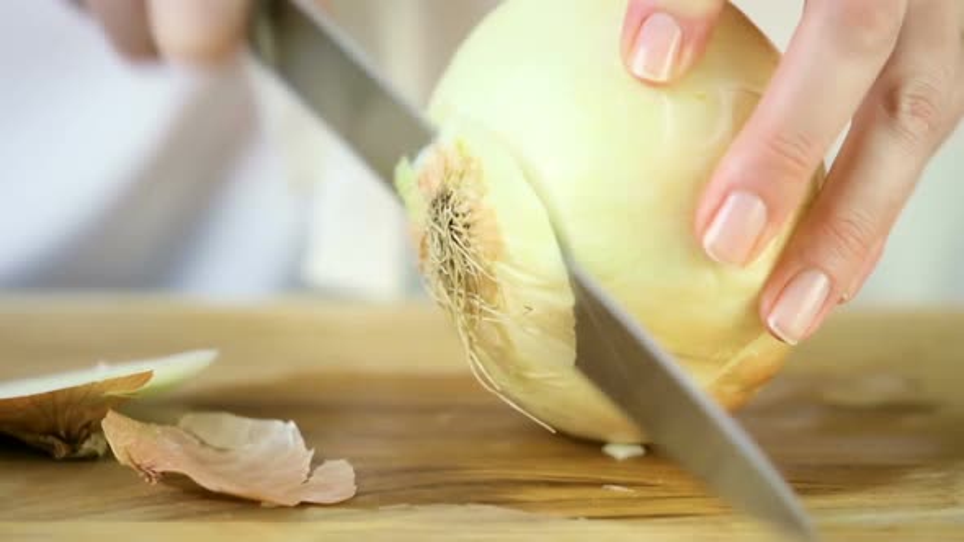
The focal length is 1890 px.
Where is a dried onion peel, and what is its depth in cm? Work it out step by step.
Location: (232, 457)
Opposite edges: (105, 431), (353, 480)
Size in the image = √((353 − 105)² + (480 − 431)²) = 253 px
Physical size ≈ 4.6 cm
Depth = focal length × physical size ÷ size in the image = 1890 × 4.6 ÷ 253 = 34.4 cm
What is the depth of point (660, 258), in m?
0.335
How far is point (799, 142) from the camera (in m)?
0.325
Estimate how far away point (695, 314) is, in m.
0.339
